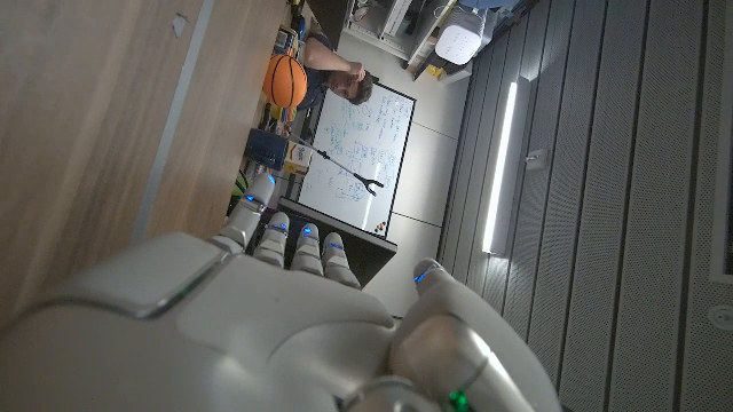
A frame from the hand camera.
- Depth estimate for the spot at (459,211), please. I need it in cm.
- It's about 223.2cm away.
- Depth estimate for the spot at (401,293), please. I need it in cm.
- It's about 234.3cm away.
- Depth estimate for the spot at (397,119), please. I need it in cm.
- It's about 208.8cm away.
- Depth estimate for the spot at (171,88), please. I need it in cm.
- It's about 22.4cm away.
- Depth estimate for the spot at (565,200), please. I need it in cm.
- It's about 140.1cm away.
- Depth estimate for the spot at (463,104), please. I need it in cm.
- It's about 248.1cm away.
